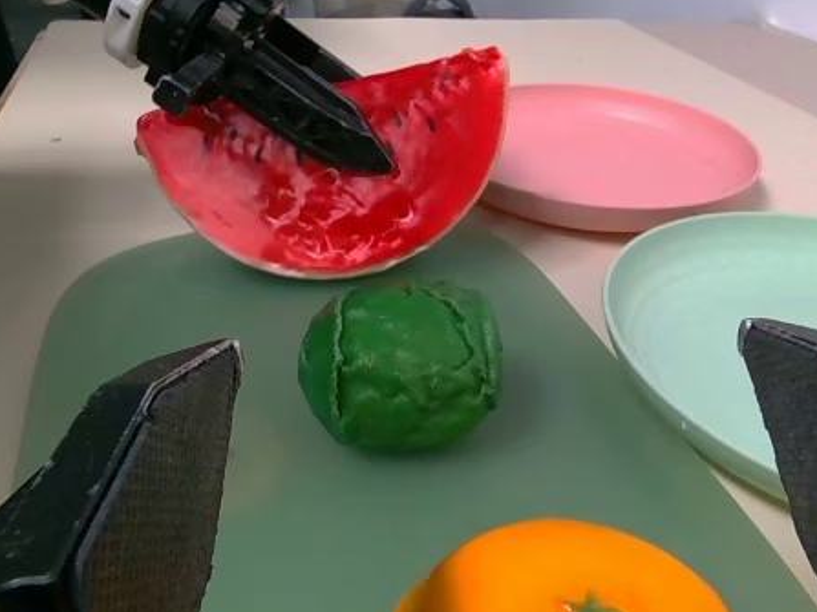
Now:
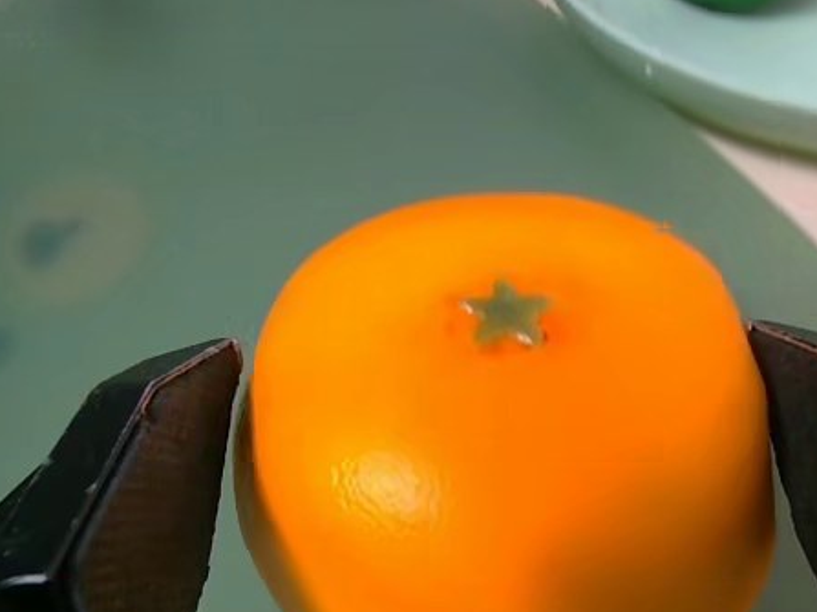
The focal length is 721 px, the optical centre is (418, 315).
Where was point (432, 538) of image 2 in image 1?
out of view
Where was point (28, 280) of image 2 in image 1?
hidden
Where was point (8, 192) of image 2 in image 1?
hidden
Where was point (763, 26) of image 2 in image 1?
hidden
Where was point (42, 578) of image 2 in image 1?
on the gripper
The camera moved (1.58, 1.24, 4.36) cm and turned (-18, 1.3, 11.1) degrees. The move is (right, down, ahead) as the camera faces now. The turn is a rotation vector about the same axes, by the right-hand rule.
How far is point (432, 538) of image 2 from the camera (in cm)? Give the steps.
Same point in image 1: out of view, so can't triangulate
Depth by eye: about 7.0 cm
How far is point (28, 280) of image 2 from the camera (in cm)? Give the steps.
Same point in image 1: hidden, so can't triangulate
Depth by eye: about 18.5 cm
